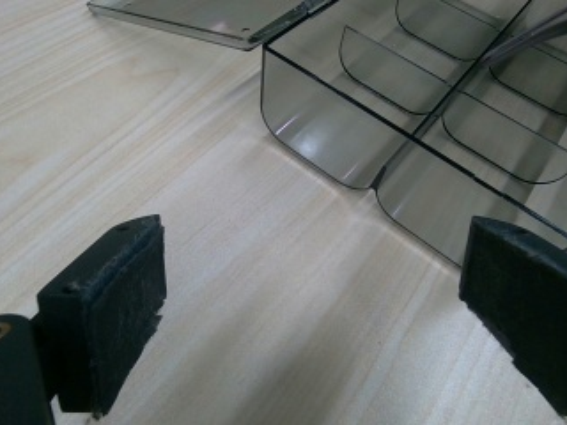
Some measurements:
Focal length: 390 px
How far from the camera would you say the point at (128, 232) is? Roughly 8 cm.
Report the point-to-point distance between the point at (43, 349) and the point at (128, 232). Roughly 3 cm.
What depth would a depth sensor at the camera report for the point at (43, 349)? Roughly 6 cm.
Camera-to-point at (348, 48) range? Roughly 22 cm.
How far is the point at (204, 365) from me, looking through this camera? Roughly 13 cm.
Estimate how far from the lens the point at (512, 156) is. Roughly 19 cm.
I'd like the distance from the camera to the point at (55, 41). Roughly 20 cm.
